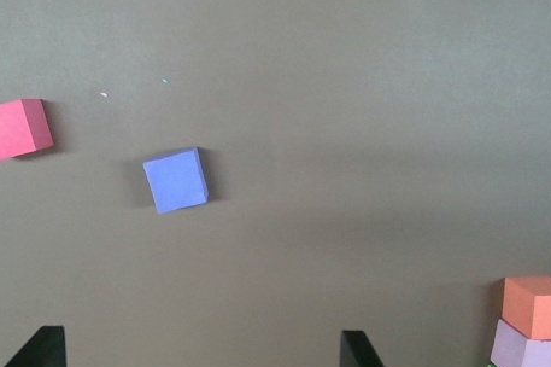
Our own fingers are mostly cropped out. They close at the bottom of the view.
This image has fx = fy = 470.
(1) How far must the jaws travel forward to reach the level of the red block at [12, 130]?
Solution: 14.4 in
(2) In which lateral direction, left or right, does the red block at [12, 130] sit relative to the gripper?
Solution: left
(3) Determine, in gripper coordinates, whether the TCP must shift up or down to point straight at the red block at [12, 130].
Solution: up
